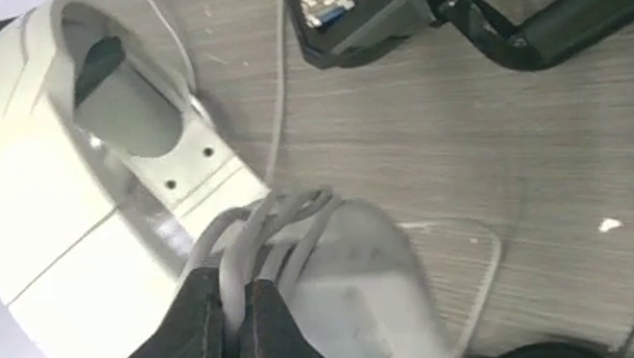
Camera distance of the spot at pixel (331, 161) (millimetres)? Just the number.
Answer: 524
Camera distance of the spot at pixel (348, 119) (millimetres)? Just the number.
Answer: 504
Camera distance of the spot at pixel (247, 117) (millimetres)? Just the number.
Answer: 588
